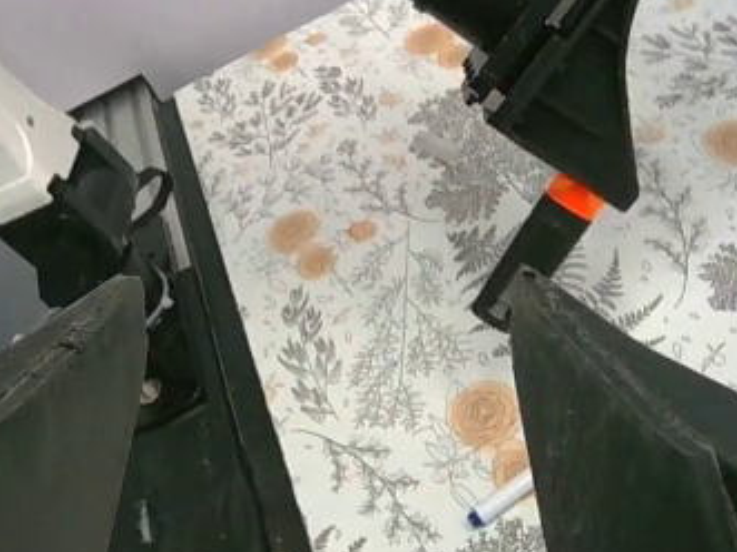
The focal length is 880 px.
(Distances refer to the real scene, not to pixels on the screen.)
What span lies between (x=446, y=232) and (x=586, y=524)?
18.78 inches

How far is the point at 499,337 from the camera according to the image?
518 millimetres

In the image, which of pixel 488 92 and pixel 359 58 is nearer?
pixel 488 92

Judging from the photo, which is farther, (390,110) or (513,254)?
(390,110)

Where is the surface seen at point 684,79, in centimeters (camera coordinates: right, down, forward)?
(21.7, -13.6, 59.6)

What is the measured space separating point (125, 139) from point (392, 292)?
359 millimetres

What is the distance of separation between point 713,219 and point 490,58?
0.720ft

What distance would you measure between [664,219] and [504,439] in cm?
16.8

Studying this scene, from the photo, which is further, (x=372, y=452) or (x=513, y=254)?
(x=372, y=452)

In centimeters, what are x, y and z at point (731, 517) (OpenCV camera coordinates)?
(2.7, 1.8, 6.9)

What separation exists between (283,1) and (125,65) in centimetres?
16.7

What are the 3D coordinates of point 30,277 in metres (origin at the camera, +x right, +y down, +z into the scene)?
(-0.279, 0.001, 0.713)

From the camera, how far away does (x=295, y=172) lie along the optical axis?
2.222 ft

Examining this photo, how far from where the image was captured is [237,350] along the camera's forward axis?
22.97 inches

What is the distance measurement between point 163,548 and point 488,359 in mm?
213

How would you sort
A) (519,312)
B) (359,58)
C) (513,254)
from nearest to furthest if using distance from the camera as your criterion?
(519,312) < (513,254) < (359,58)

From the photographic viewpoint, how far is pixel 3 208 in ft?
1.638

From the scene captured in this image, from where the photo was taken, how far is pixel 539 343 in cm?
13.2

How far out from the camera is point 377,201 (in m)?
0.623

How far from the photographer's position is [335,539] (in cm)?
47.4

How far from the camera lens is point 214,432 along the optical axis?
1.797 feet

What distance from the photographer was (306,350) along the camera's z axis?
1.839 feet

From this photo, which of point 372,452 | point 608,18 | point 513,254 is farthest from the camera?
point 372,452
